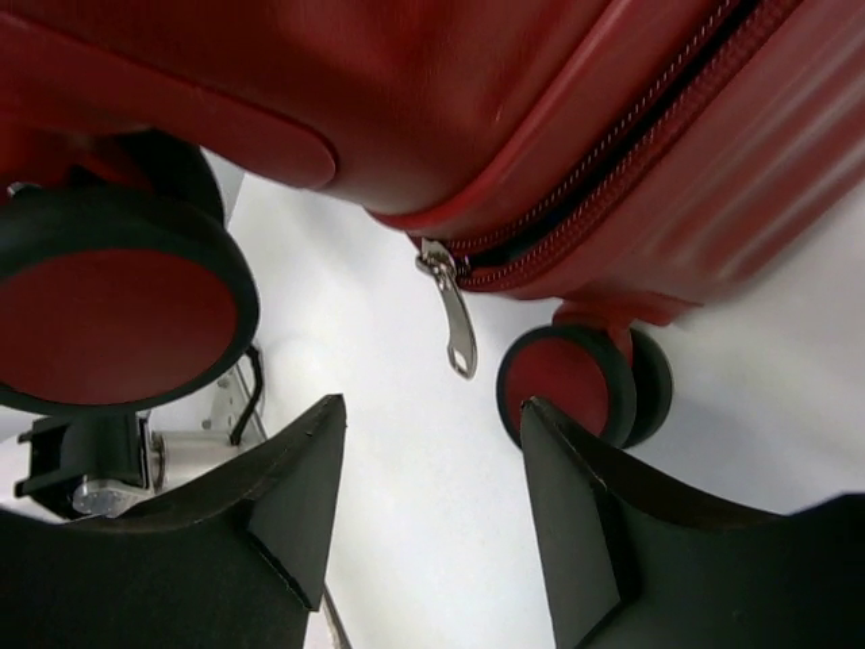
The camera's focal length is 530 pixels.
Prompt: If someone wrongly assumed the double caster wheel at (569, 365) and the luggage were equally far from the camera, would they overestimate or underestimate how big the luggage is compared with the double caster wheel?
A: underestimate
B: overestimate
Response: B

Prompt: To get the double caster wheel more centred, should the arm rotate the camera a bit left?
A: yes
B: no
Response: B

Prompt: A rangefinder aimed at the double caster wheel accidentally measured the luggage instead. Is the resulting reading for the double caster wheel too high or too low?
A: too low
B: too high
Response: A

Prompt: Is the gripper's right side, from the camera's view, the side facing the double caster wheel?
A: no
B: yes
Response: B

